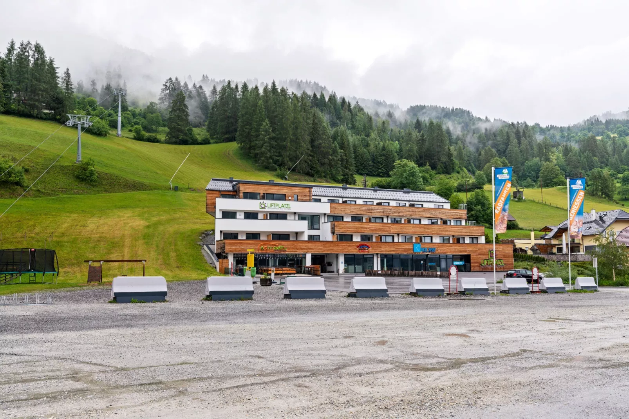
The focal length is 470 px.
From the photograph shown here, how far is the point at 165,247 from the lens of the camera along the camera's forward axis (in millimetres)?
54500

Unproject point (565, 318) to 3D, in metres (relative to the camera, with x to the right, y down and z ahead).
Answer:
(9.46, 4.09, 17.77)

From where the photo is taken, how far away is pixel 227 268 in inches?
1907

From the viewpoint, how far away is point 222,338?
12.5 metres

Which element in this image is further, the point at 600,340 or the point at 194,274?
the point at 194,274

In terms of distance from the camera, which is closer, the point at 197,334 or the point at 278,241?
the point at 197,334

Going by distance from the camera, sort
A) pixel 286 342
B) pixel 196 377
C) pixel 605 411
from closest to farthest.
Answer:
pixel 605 411
pixel 196 377
pixel 286 342

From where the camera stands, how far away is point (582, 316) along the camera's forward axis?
18.2m

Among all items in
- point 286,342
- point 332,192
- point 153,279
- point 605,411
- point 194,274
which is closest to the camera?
point 605,411

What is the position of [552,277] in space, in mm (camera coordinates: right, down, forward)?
(17449, 5020, 34656)

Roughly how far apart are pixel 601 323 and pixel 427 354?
9.34 m

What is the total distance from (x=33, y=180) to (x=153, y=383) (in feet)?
248

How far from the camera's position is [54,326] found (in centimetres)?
1424

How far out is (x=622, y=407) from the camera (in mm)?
7059

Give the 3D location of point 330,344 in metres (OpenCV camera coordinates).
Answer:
(0.40, 3.37, 11.75)

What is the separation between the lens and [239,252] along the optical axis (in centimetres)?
5325

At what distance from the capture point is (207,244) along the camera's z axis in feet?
191

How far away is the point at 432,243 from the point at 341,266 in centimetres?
1314

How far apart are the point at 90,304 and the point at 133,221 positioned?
4341 centimetres

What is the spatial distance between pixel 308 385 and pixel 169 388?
229cm

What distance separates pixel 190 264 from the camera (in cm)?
4981

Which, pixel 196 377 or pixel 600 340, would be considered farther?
pixel 600 340

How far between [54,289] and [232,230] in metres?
28.2
